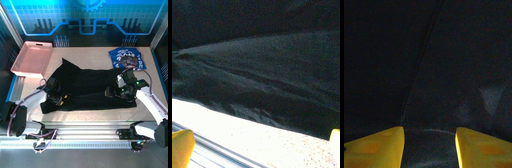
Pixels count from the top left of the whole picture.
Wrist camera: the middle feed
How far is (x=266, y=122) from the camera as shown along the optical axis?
22.9 cm

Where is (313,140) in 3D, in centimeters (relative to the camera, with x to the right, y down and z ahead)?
(8.6, 8.4, 20.0)

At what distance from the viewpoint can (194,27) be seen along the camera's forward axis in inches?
10.60

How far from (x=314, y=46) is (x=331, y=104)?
0.08 meters

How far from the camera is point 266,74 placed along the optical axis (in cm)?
21.6

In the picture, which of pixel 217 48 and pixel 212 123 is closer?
pixel 217 48

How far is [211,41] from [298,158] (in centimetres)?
25.2

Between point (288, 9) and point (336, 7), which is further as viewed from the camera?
point (288, 9)

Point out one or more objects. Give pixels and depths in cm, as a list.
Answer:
- metal rail (199, 143): 32.2 cm

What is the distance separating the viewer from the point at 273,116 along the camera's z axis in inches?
8.69

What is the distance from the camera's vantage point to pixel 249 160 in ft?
0.86

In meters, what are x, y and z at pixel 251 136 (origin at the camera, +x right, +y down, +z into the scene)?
(-0.008, 0.095, 0.250)

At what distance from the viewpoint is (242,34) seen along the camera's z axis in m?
0.22

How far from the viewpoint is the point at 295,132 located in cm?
21.1

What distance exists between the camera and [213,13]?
0.800 ft

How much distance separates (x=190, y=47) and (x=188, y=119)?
0.17 meters

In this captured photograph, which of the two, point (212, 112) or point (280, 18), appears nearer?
point (280, 18)

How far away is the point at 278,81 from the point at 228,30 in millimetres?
123
